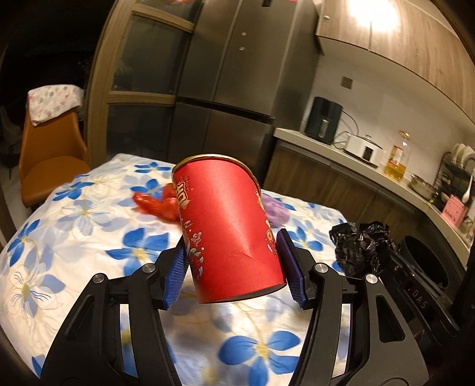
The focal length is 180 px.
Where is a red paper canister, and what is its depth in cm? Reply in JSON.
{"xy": [228, 236], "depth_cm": 8.4}
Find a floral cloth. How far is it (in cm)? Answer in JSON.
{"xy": [89, 228], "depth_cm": 20.3}
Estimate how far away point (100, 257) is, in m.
0.173
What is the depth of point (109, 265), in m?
0.171
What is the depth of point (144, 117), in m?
1.037
